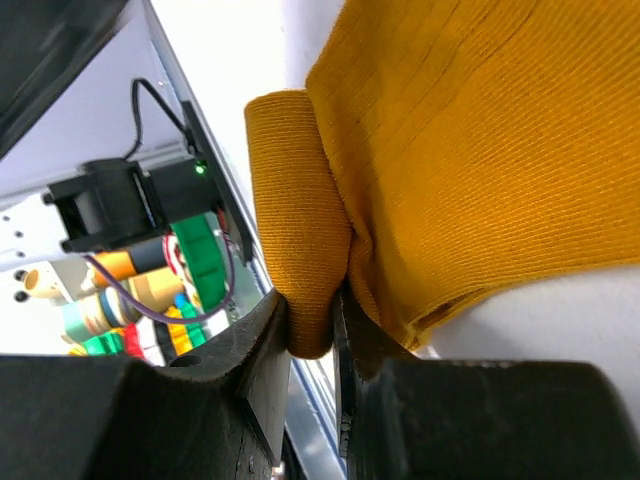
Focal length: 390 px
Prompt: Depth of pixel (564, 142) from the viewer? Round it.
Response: 6 centimeters

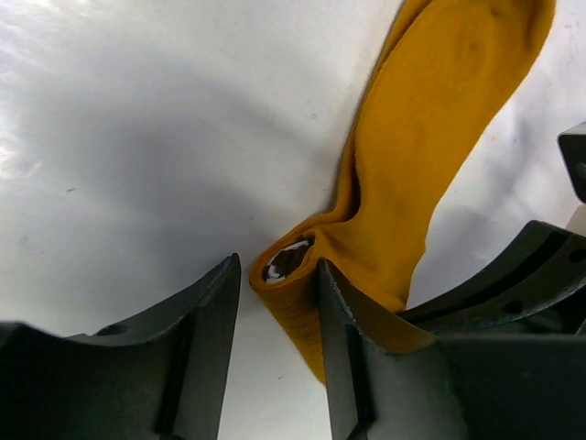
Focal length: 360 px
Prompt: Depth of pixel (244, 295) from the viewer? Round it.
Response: 16 centimeters

